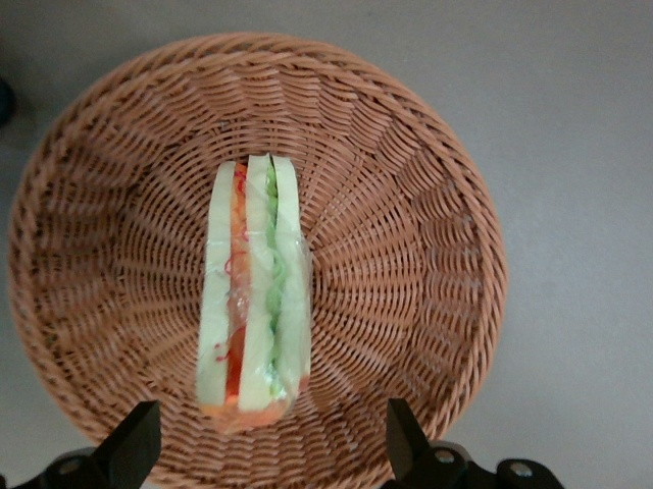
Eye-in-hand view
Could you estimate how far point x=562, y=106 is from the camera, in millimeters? 265 millimeters, roughly.
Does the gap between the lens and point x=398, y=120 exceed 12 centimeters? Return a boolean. True
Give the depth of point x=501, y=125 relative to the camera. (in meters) 0.267 meters, roughly.
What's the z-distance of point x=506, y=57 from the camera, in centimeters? It's 25.9 centimeters away.
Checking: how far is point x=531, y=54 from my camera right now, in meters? I'd estimate 0.259 meters.
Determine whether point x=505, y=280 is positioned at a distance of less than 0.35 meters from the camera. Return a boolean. True
